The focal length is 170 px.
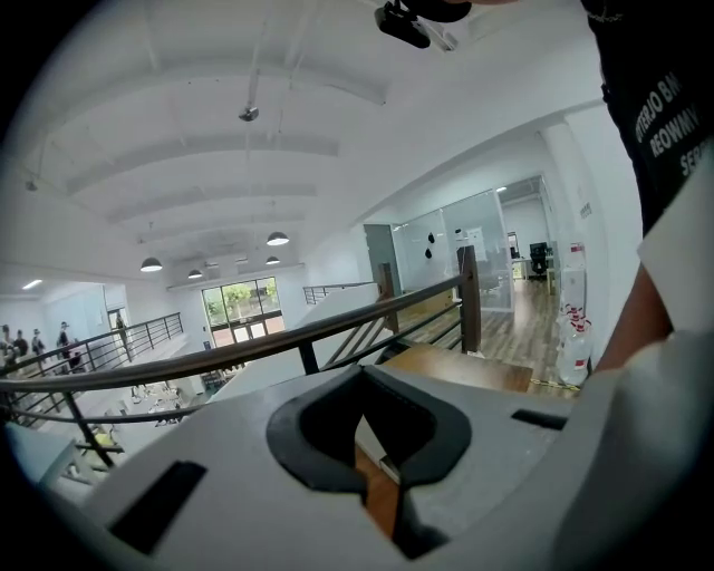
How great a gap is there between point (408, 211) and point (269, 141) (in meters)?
3.406

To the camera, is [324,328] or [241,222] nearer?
[324,328]

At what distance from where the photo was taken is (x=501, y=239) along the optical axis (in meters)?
2.693

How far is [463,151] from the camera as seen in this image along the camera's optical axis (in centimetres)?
128.1

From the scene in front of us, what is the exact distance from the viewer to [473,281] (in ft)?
5.230

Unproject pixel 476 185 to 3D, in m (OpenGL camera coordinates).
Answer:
(2.219, 1.857, -2.551)

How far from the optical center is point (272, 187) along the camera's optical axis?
3.764m

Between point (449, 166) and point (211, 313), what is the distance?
922.7 centimetres

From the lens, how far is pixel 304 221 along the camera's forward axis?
559.6 cm

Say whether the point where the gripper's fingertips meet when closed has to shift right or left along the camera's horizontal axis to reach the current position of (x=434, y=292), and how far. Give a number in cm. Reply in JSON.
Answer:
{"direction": "right", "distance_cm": 53.1}

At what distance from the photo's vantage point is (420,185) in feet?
6.697

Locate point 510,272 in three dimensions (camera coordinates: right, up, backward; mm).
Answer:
(2969, 212, -2671)

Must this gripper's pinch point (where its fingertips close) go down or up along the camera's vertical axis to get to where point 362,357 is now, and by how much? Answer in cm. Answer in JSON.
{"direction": "down", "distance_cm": 32.9}

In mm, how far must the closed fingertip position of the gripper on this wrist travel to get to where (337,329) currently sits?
662

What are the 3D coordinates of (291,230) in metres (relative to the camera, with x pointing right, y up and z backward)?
(-2.636, 2.064, -6.114)

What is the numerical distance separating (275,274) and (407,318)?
5.448m

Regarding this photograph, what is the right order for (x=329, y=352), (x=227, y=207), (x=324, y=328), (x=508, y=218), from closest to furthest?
(x=324, y=328)
(x=329, y=352)
(x=227, y=207)
(x=508, y=218)

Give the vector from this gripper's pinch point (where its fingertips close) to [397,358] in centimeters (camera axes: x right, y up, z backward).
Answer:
(18.7, -33.5, -70.4)

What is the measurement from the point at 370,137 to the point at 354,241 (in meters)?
2.192

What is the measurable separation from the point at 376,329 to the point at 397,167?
2508mm

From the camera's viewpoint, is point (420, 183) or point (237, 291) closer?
point (420, 183)

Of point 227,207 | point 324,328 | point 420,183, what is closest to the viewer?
point 324,328

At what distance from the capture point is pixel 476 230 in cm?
308.4

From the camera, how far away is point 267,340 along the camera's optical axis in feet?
1.958

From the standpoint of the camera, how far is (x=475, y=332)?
160.7 cm

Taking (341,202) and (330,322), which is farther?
(341,202)

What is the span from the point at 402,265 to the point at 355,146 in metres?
3.238
